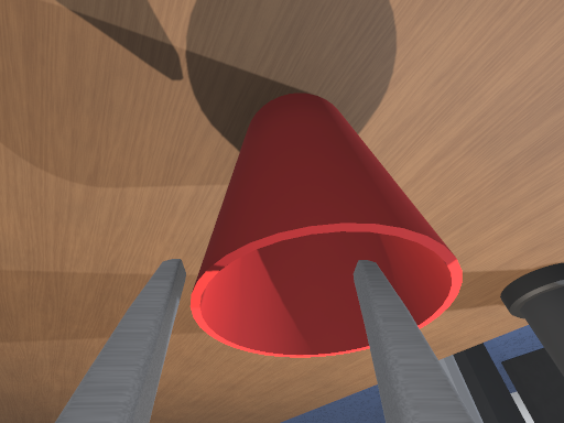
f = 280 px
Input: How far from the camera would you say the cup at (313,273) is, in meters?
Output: about 0.151m
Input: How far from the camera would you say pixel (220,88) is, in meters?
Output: about 0.150m
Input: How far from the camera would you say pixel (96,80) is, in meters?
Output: about 0.145m
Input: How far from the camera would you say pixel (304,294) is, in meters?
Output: about 0.144m
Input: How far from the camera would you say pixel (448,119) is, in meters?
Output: about 0.169m
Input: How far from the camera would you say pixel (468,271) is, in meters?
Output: about 0.290m
